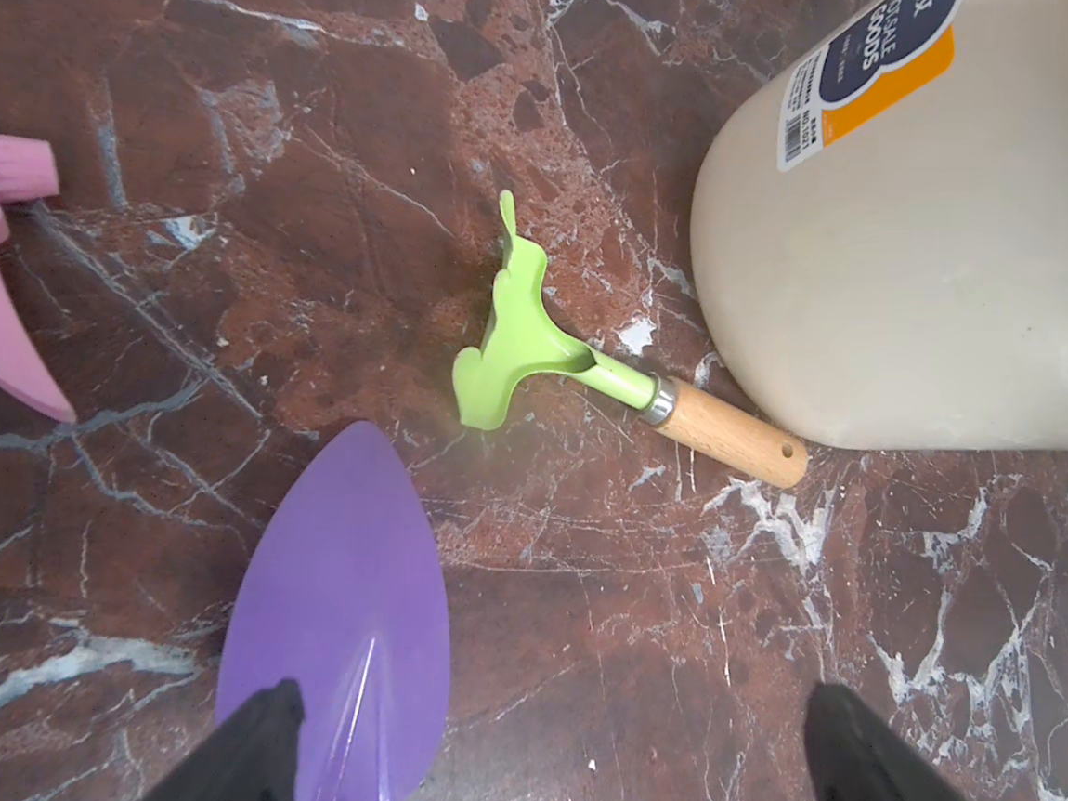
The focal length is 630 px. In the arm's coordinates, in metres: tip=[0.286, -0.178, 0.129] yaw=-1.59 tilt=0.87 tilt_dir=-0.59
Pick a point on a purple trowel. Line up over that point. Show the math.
Purple trowel: at (339, 617)
Going straight down, the gripper lands at: (364, 630)
Offset right in the image ≈ -0.007 m
Offset up in the image ≈ 0.004 m
Image right, in the arm's axes = (cos(yaw), sin(yaw)) = (cos(-1.59), sin(-1.59)) = (-0.019, -1.000)
Image up, in the arm's axes = (-sin(yaw), cos(yaw)) = (1.000, -0.019)
Move = offset right × image right + offset up × image up = -0.007 × (-0.019, -1.000) + 0.004 × (1.000, -0.019) = (0.004, 0.007) m
Goal = tip + move = (0.286, -0.178) + (0.004, 0.007) = (0.290, -0.171) m
Distance to move = √(0.004² + 0.007²) = 0.008 m
Already lined up (within 0.02 m)? 0.008 < 0.02, so yes
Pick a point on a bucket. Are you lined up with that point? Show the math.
Bucket: at (995, 249)
Going straight down, the gripper lands at: (364, 630)
Offset right in the image ≈ 0.139 m
Offset up in the image ≈ 0.097 m
Image right, in the arm's axes = (cos(yaw), sin(yaw)) = (cos(-1.59), sin(-1.59)) = (-0.019, -1.000)
Image up, in the arm's axes = (-sin(yaw), cos(yaw)) = (1.000, -0.019)
Move = offset right × image right + offset up × image up = 0.139 × (-0.019, -1.000) + 0.097 × (1.000, -0.019) = (0.094, -0.141) m
Goal = tip + move = (0.286, -0.178) + (0.094, -0.141) = (0.380, -0.319) m
Distance to move = √(0.094² + (-0.141)²) = 0.169 m
Lined up (within 0.02 m)? 0.169 ≥ 0.02, so no
